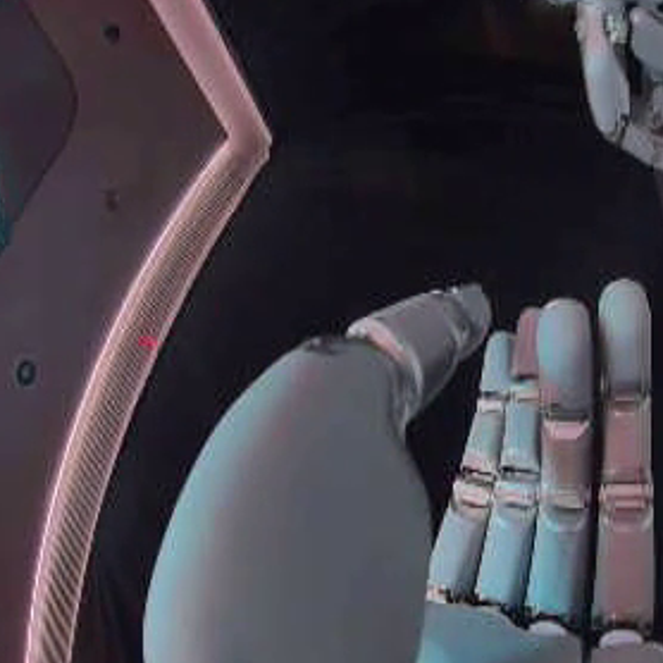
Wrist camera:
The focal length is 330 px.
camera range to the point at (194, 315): 1299 mm
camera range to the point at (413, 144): 1033 mm
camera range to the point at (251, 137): 1604 mm
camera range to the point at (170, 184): 1414 mm
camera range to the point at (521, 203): 713 mm
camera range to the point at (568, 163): 680 mm
